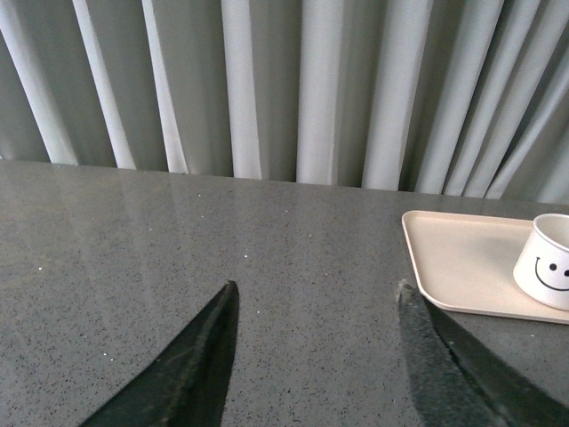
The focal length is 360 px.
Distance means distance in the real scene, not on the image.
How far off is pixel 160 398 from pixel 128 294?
419mm

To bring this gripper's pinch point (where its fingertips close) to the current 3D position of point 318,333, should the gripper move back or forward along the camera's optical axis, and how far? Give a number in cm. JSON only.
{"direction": "forward", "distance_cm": 29.1}

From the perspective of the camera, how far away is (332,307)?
0.42m

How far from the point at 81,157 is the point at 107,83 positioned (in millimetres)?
215

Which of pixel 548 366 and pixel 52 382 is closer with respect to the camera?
pixel 52 382

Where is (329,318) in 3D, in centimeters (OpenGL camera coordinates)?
(5.3, -11.5, -41.0)

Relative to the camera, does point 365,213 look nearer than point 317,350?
No

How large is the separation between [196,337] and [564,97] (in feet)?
2.33

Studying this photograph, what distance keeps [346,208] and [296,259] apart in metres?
0.17

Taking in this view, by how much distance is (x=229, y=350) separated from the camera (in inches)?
3.85

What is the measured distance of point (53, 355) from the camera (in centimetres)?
36.2

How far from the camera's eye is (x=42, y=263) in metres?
0.49

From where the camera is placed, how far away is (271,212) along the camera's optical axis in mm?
611

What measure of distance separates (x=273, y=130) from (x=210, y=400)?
63.3cm

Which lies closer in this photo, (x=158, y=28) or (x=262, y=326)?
(x=262, y=326)

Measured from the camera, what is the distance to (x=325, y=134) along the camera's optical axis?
2.111ft

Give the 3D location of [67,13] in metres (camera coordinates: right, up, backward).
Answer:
(-0.377, 0.358, -0.612)

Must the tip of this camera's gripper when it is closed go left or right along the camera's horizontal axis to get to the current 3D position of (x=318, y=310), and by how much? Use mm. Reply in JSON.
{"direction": "right", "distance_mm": 33}

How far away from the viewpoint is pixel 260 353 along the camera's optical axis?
14.47 inches

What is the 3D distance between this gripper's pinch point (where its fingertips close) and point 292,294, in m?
0.35

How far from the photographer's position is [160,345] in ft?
1.23

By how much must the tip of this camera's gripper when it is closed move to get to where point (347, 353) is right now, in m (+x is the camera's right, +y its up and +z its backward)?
(0.058, -0.119, -0.268)

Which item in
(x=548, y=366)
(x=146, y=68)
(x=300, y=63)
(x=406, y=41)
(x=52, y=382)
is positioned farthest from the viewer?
(x=146, y=68)

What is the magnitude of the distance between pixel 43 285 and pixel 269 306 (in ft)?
0.96

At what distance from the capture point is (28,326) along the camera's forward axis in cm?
39.2

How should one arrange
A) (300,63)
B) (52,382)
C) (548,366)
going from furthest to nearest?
(300,63) > (548,366) > (52,382)

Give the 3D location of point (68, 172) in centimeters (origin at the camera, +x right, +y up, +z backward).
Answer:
(-45.1, 9.9, -74.0)
